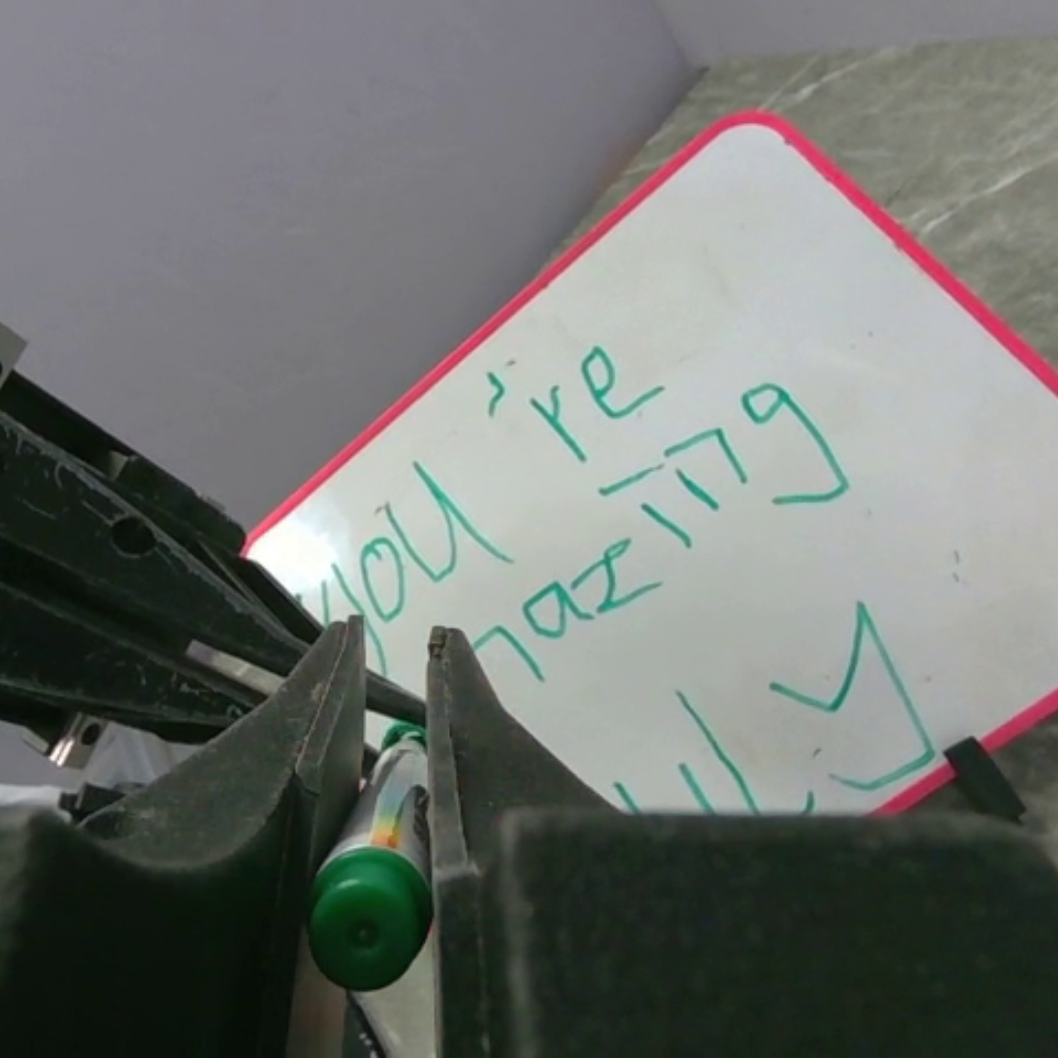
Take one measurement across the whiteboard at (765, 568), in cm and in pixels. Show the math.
Physical size ≈ 26.9 cm
Endpoints: (497, 318), (953, 743)
Apparent size = sqrt((953 - 497)^2 + (743 - 318)^2) = 623 px
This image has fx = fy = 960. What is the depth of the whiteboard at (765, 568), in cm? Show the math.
Distance = focal length * physical size / apparent size = 960 * 26.9 / 623 = 41.5 cm
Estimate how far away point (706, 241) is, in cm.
43.1
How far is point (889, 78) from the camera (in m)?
0.67
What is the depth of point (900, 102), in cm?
64.4
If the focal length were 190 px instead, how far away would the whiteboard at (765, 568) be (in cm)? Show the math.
Distance = focal length * physical size / apparent size = 190 * 26.9 / 623 = 8.2 cm
